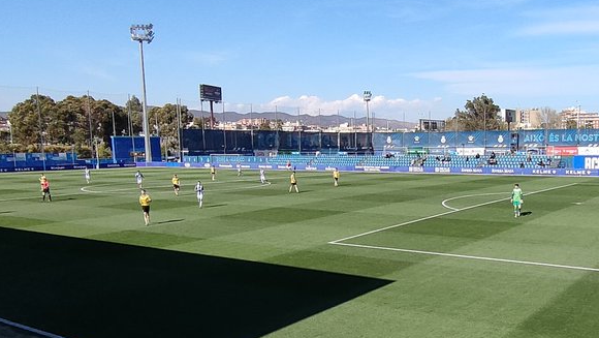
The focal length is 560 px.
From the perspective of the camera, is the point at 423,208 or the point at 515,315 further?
the point at 423,208

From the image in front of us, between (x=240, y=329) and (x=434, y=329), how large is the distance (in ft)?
13.5

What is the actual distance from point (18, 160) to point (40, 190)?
38364mm

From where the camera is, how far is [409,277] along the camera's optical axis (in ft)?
50.3

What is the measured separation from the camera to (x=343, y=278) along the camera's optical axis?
15539mm

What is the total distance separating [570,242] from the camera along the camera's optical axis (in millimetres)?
19460

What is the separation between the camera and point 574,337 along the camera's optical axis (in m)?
10.1

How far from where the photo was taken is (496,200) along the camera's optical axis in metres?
33.4

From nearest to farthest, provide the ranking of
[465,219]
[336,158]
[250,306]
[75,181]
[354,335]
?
[354,335] → [250,306] → [465,219] → [75,181] → [336,158]

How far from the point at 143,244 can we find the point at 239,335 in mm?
11506

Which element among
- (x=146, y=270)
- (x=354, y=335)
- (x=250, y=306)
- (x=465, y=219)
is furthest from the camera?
(x=465, y=219)

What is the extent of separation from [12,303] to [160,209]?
18.3 m

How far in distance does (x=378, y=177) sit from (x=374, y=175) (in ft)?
12.2

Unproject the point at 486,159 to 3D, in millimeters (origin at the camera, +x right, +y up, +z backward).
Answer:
(26610, 1316, -76301)

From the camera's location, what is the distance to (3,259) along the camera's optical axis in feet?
65.6

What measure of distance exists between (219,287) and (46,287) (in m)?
4.73

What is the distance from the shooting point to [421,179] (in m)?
52.0

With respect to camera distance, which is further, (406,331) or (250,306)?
(250,306)

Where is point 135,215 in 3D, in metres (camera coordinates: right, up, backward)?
(-8.28, -2.53, -30.59)

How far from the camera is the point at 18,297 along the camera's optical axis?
1530 centimetres

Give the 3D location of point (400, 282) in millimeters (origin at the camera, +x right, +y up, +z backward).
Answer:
(2782, -3116, -14842)

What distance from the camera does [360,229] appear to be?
77.5 feet

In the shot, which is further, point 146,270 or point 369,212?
point 369,212
